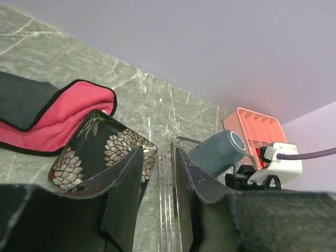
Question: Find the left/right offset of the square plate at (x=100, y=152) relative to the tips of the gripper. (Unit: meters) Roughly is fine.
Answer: My estimate is 0.15 m to the left.

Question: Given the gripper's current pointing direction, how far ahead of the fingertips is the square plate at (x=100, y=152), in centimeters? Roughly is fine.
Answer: The square plate at (x=100, y=152): 16 cm.

